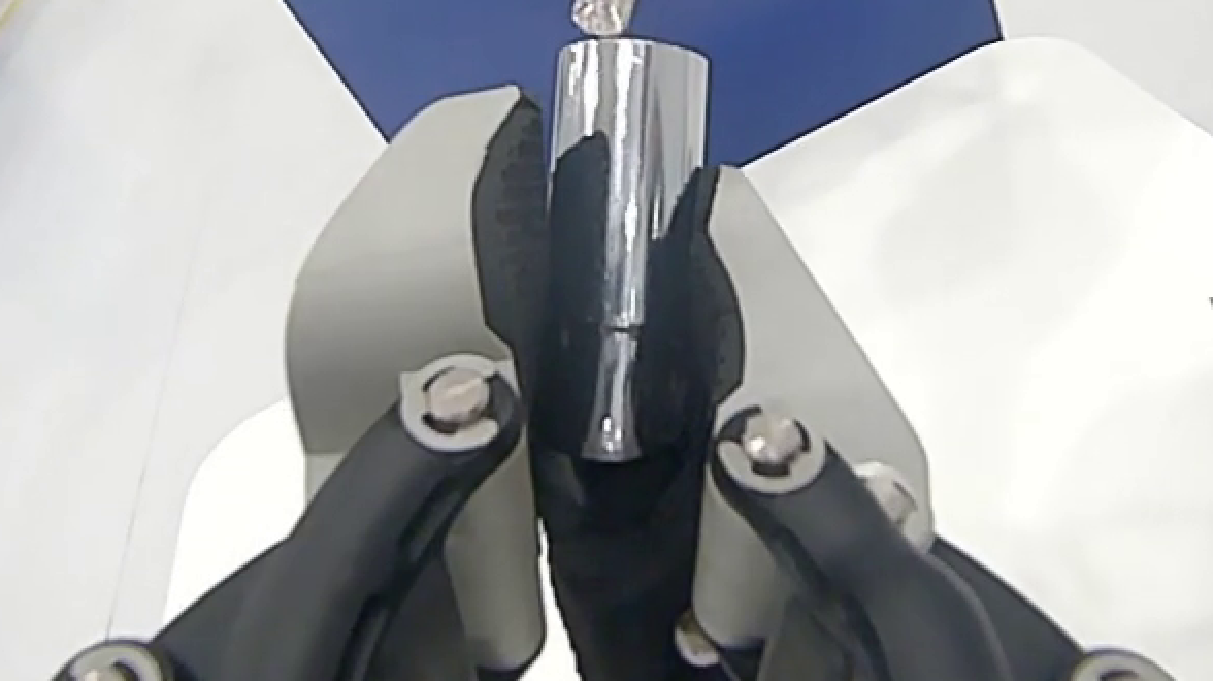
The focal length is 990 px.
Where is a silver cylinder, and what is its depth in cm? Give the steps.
Location: (628, 106)
Opposite edges: (612, 461), (633, 37)
Span in pixels = sqrt((633 - 612)**2 + (461 - 37)**2) = 425 px
Physical span ~ 5.3 cm
Distance = focal length * physical span / span in pixels = 990 * 5.3 / 425 = 12.3 cm
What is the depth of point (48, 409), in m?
1.971
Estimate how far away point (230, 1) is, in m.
3.474
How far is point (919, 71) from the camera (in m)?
0.687
